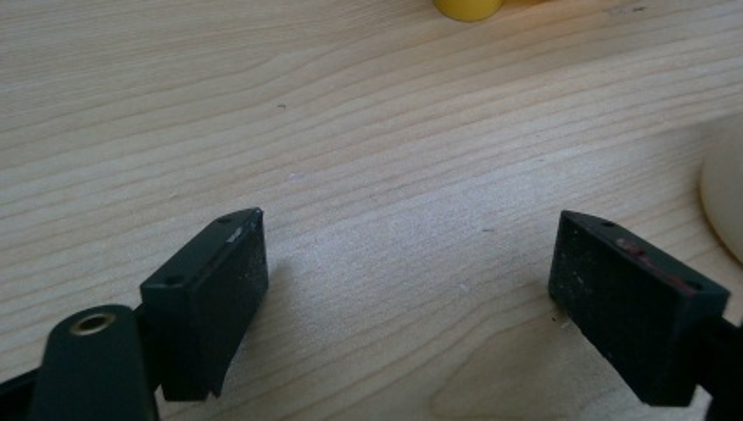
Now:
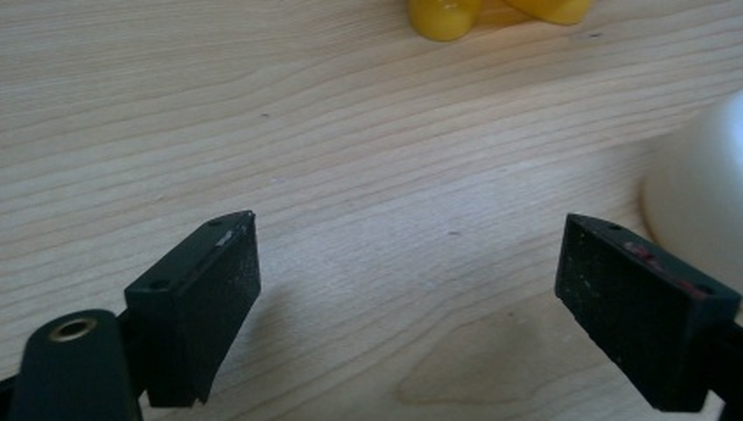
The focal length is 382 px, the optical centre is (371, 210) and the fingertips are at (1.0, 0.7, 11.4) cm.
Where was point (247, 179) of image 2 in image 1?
[265, 174]
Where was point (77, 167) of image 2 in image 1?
[90, 164]
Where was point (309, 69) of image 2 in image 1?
[327, 55]
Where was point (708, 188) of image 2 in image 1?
out of view
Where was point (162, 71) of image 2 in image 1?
[175, 61]
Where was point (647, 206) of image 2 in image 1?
[706, 197]
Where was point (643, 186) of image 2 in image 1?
[701, 175]
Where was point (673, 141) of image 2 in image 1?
[733, 124]
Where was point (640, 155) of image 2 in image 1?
[695, 140]
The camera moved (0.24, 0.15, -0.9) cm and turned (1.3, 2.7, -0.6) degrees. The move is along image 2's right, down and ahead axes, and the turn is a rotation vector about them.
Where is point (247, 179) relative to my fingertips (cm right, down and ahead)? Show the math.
Match in image 1: (265, 174)
Lens distortion: small
Corrected for the turn = (265, 174) rotated by (-1.3, -2.7, 0.6) degrees = (246, 181)
Shift in y = 181 - 179 = 2 px, too small to triangulate
Depth by eye: about 12.7 cm
Right of the camera = (x - centre x) * depth / focal length = (247 - 371) * 12.7 / 382 = -4.1 cm
Down from the camera = (y - centre y) * depth / focal length = (179 - 210) * 12.7 / 382 = -1.0 cm
Offset = (right, down, depth) - fingertips = (-4.1, -1.0, 12.7) - (1.0, 0.7, 11.4) = (-5.1, -1.7, 1.3) cm
Between the fingers? no
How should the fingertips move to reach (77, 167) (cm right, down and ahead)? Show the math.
Match in image 1: (90, 164)
Lens distortion: small
Corrected for the turn = (90, 164) rotated by (-1.3, -2.7, 0.6) degrees = (63, 168)
Shift in x = 63 - 77 = -14 px
Pixels from centre = 63 - 371 = -308 px
Depth = (focal length * move right - pixels from centre * move ahead) / shift = (382 * 0.24 - (-308) * (-0.9)) / (-14) = (91.68 - 277.2) / (-14) = -185.52 / (-14) = 13.3 cm
Right of the camera = (x - centre x) * depth / focal length = (77 - 371) * 13.3 / 382 = -10.2 cm
Down from the camera = (y - centre y) * depth / focal length = (167 - 210) * 13.3 / 382 = -1.5 cm
Offset = (right, down, depth) - fingertips = (-10.2, -1.5, 13.3) - (1.0, 0.7, 11.4) = (-11.2, -2.2, 1.9) cm
Between the fingers? no
